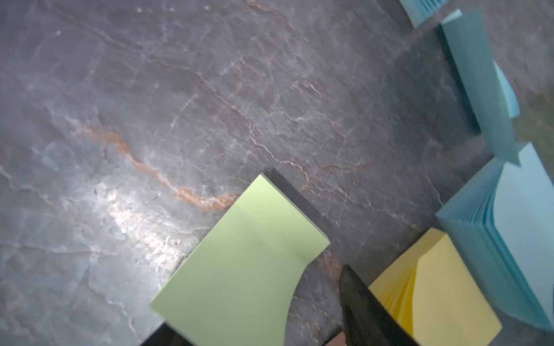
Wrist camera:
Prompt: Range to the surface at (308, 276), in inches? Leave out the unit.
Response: 4.6

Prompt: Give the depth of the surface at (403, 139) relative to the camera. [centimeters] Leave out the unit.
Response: 12.5

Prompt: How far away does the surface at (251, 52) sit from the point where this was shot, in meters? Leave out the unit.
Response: 0.110

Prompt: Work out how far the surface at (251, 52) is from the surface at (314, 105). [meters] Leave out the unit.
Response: 0.046

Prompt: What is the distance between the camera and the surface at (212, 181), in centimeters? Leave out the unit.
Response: 10.7

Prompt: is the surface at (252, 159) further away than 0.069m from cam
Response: yes

